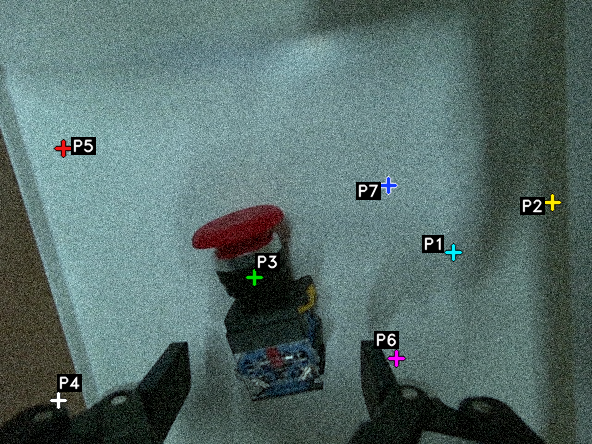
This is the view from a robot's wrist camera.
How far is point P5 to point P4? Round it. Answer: About 7 inches.
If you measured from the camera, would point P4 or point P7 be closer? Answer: Point P7.
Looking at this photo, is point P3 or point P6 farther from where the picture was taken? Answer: Point P6.
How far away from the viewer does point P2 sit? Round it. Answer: About 6 inches.
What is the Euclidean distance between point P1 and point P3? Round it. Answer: About 3 inches.
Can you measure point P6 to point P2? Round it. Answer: About 4 inches.
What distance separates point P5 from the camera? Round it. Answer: About 7 inches.
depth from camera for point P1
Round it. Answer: About 6 inches.
